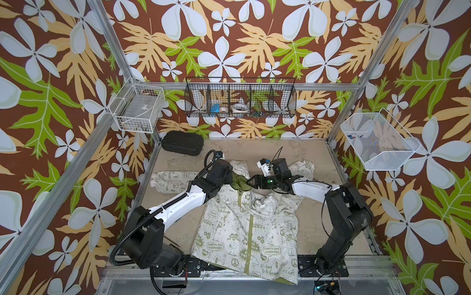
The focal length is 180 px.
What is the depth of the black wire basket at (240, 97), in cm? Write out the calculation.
Edges: (240, 117), (241, 77)
Physical size ≈ 21.4 cm
Apparent size = sqrt((241 - 240)^2 + (117 - 77)^2) = 40 px
Depth = focal length * physical size / apparent size = 180 * 21.4 / 40 = 96.3 cm
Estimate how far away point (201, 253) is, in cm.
77.3
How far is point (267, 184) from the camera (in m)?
0.83
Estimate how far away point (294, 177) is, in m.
0.72
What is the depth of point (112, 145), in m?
0.80
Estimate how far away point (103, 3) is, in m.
0.71
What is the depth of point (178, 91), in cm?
99.4
